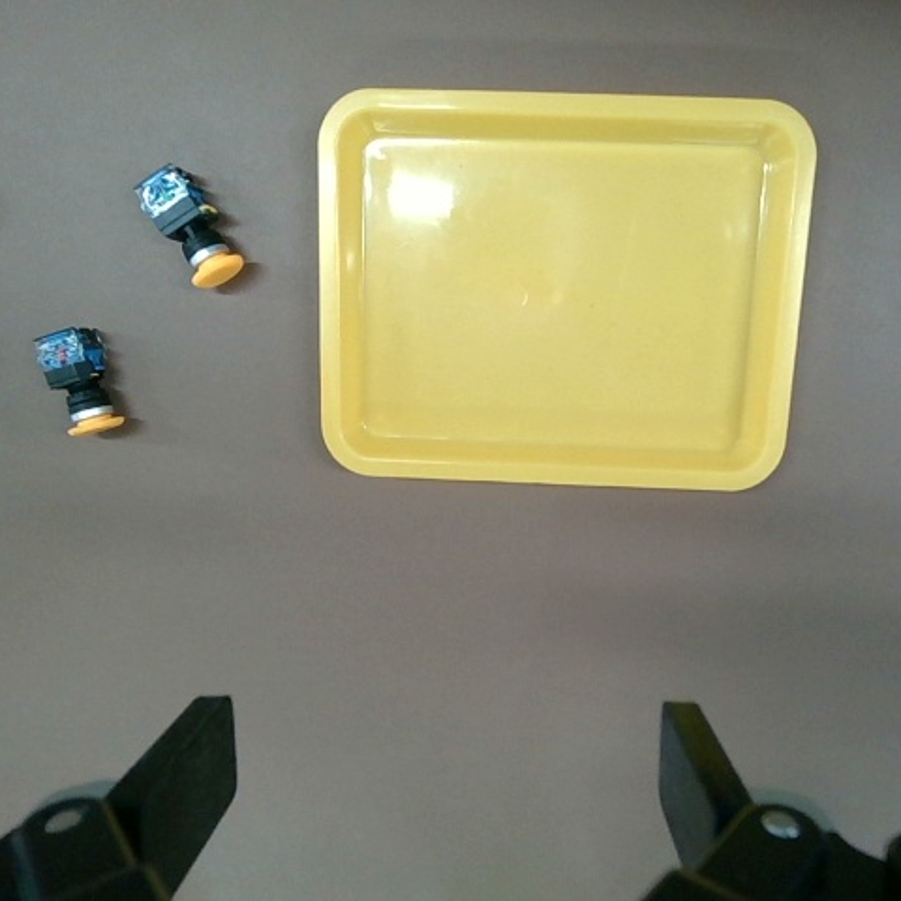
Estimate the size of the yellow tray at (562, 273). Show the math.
Physical span ≈ 33.6 cm
Opposite edges: (321, 281), (801, 296)
Apparent span = √((801 - 321)² + (296 - 281)²) = 480 px
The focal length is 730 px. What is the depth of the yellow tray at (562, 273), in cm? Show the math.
Distance from the camera = focal length × physical span / apparent span = 730 × 33.6 / 480 = 51.1 cm
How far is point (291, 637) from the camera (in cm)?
59.0
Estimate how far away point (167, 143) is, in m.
0.52
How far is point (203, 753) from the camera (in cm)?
13.5
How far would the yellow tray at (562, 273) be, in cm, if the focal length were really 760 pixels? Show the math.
Distance from the camera = focal length × physical span / apparent span = 760 × 33.6 / 480 = 53.2 cm
